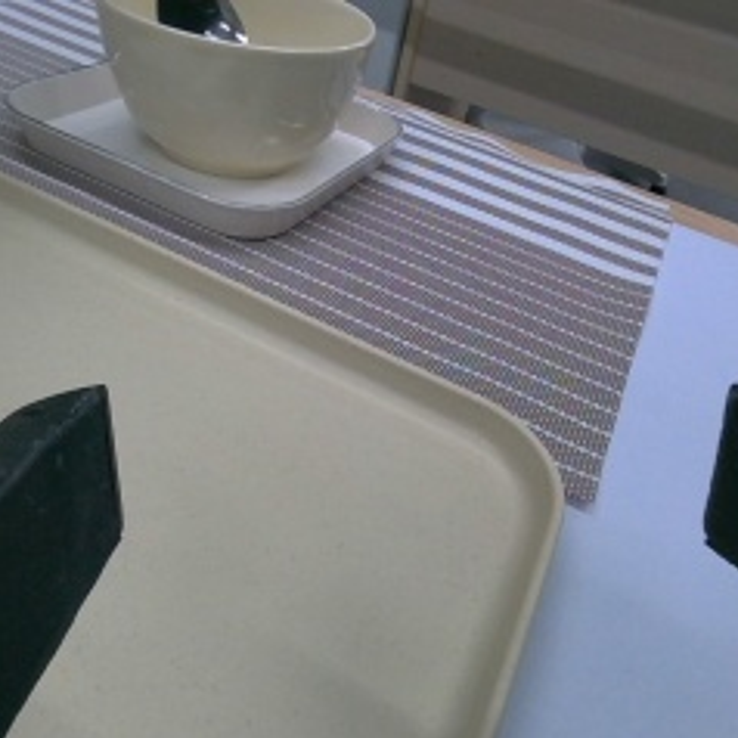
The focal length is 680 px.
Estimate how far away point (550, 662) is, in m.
0.159
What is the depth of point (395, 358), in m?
0.213
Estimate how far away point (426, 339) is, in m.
0.247
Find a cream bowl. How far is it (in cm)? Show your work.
Location: (234, 103)
Edge pixels: (119, 88), (355, 88)
Size in pixels = 355 - 119 = 236 px
Actual size ~ 9.8 cm
Distance from the camera = focal length * actual size / size in pixels = 680 * 9.8 / 236 = 28.2 cm
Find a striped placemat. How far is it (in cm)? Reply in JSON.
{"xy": [479, 258], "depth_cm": 30.0}
